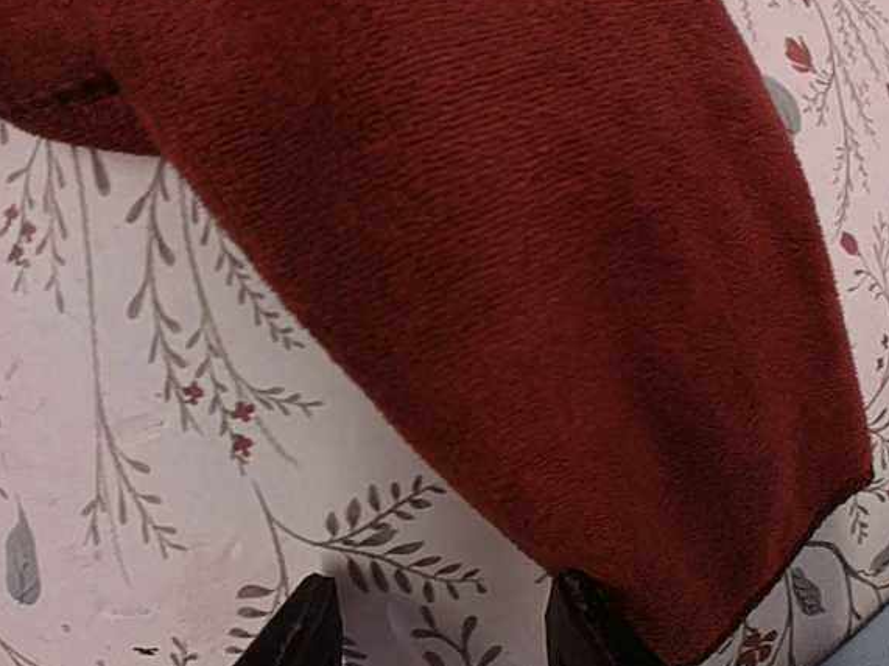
TCP delta to the red cloth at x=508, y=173: 0.9 centimeters right; 7.5 centimeters up; 1.7 centimeters forward
